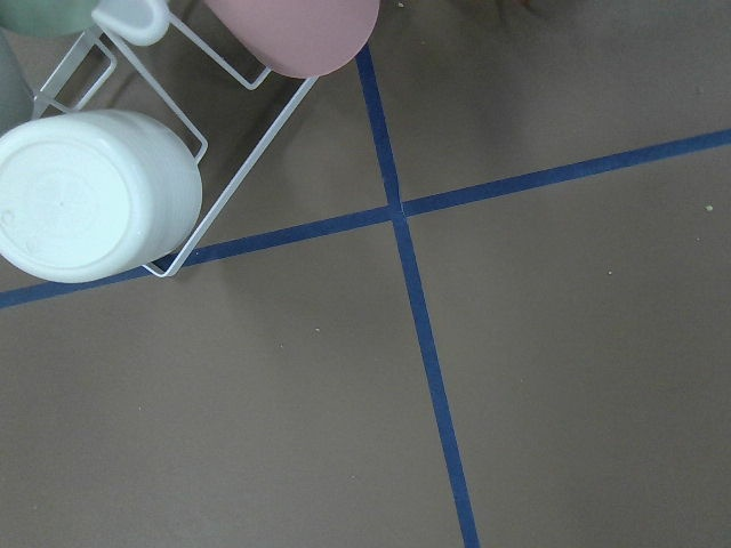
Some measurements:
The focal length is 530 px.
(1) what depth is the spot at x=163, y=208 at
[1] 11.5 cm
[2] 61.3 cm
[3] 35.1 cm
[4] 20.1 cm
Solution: [4]
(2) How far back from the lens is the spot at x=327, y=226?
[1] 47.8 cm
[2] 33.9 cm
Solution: [2]
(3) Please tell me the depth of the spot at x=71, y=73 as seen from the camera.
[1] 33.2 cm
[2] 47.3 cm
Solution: [1]
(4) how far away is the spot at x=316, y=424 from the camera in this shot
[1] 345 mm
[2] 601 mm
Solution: [1]
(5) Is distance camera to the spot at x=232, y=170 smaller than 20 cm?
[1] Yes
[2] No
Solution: [2]
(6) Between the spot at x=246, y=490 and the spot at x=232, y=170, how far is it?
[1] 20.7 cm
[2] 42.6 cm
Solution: [1]
